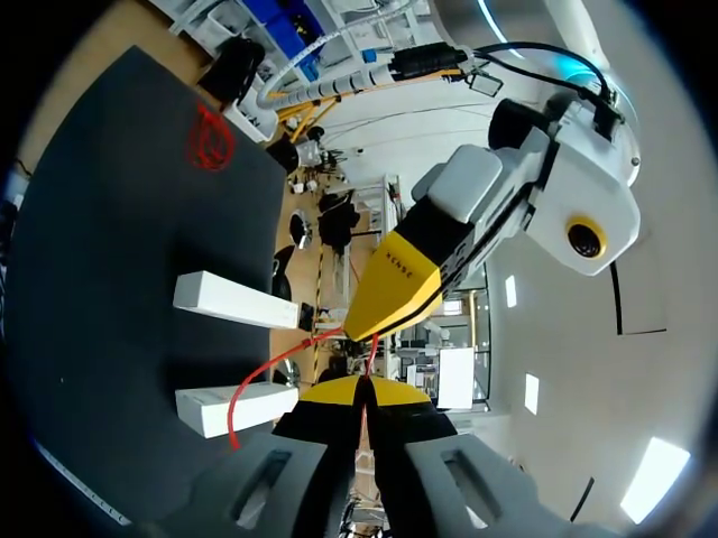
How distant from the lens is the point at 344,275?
2.578m

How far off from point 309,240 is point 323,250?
11.94 inches

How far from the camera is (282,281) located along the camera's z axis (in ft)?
3.857

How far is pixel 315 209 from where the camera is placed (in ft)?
7.902

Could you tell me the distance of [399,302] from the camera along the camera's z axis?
0.297 ft

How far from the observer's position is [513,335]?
12.767 feet

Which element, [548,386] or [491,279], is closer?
[548,386]

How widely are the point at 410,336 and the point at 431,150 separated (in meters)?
2.535

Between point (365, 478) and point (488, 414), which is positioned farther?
point (488, 414)

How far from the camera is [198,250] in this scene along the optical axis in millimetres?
407

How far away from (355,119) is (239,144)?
2.104 metres

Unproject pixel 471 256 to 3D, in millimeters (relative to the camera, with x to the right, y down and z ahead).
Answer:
(55, -9, 112)

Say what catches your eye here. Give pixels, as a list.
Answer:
- white rectangular block (238, 408)

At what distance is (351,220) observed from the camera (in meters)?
1.998

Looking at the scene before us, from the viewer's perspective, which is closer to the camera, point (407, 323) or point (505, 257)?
point (407, 323)

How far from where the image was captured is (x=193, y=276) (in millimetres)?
328

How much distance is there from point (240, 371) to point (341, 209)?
1.578 meters

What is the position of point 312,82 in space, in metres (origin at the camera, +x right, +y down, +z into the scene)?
(-0.376, -1.374, 1.246)
